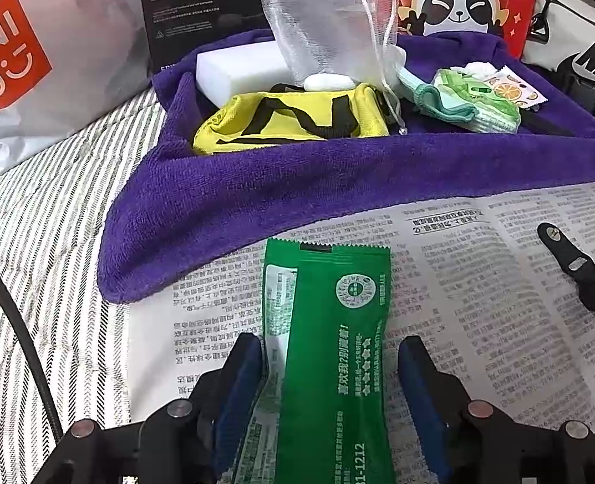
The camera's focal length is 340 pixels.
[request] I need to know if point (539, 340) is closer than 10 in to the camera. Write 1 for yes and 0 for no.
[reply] 1
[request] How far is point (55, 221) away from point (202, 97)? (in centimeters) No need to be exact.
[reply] 13
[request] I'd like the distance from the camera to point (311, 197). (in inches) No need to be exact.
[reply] 6
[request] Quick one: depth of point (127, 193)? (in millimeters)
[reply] 143
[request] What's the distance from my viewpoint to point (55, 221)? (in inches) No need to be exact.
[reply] 7
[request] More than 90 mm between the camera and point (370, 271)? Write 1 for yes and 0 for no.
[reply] 1
